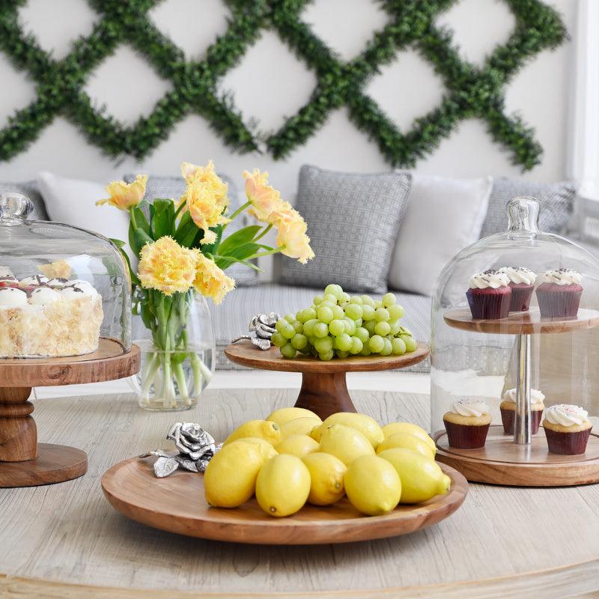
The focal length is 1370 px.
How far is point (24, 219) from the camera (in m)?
1.927
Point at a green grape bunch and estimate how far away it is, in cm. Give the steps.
Location: (344, 328)
Opposite edges: (272, 334), (404, 326)
Apparent size = sqrt((404 - 272)^2 + (334 - 326)^2) = 132 px
Actual size: about 19.6 cm
Depth = focal length * actual size / apparent size = 1370 * 19.6 / 132 = 203.4 cm
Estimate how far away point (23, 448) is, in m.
1.821
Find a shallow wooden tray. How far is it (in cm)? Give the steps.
Location: (251, 520)
Opposite edges: (108, 499), (449, 514)
Apparent size = sqrt((449 - 108)^2 + (514 - 499)^2) = 341 px
Actual size: about 38.9 cm
Depth = focal length * actual size / apparent size = 1370 * 38.9 / 341 = 156.3 cm
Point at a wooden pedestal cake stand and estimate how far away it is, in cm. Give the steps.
Location: (320, 373)
Opposite edges: (224, 353), (425, 358)
Apparent size = sqrt((425 - 224)^2 + (358 - 353)^2) = 201 px
Actual size: about 29.5 cm
Depth = focal length * actual size / apparent size = 1370 * 29.5 / 201 = 201.1 cm
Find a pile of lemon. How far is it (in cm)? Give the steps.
Location: (323, 463)
Opposite edges: (208, 466), (435, 463)
Apparent size = sqrt((435 - 208)^2 + (466 - 463)^2) = 227 px
Actual size: about 26.2 cm
Depth = focal length * actual size / apparent size = 1370 * 26.2 / 227 = 158.1 cm
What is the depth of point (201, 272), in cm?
201.3
